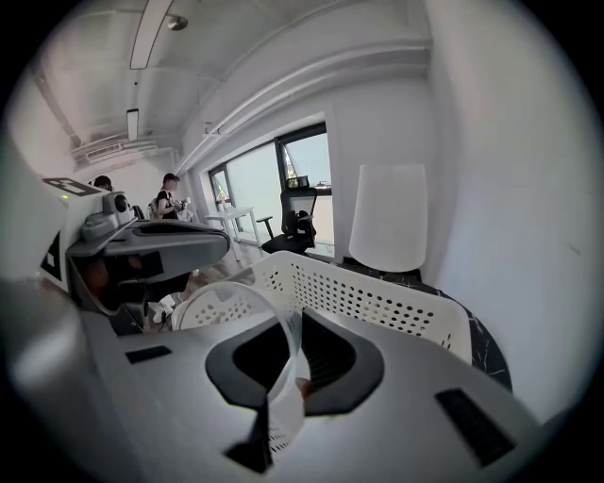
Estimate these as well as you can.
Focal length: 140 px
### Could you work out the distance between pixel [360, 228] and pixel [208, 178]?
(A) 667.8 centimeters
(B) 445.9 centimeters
(B)

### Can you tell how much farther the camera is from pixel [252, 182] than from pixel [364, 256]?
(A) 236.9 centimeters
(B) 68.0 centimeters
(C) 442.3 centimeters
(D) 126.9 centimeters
(A)

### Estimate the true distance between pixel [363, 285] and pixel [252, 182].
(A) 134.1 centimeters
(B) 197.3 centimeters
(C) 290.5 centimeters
(C)

